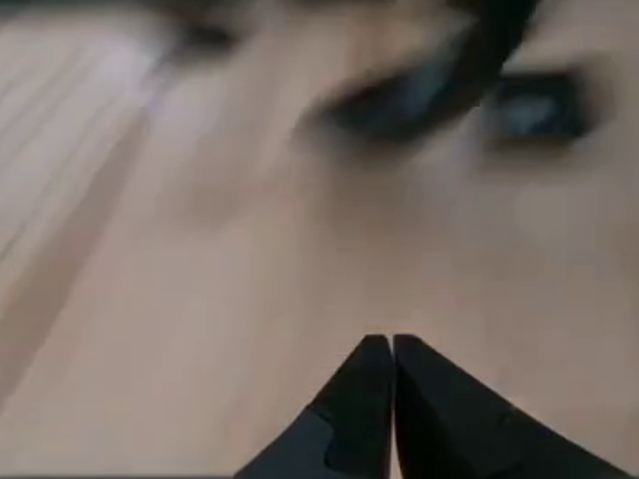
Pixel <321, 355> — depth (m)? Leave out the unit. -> 0.23
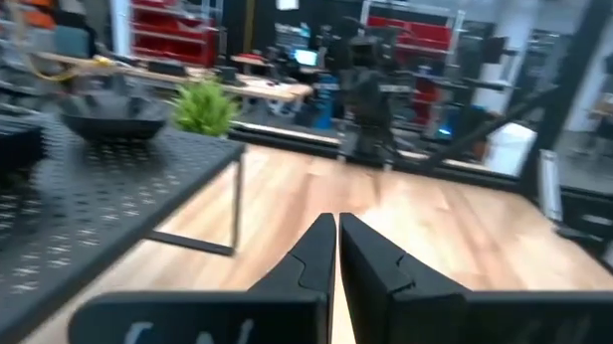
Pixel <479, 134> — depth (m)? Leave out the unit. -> 0.70
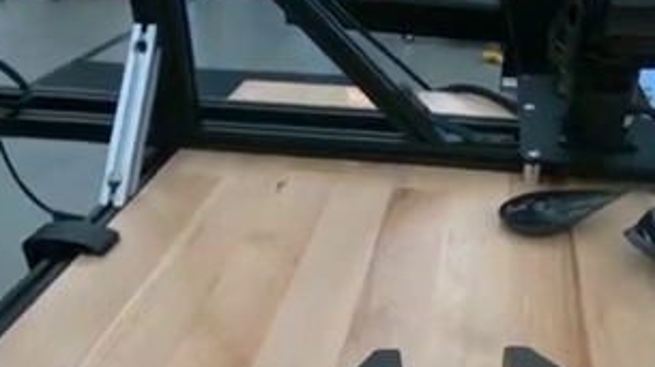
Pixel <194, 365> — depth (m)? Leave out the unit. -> 0.38
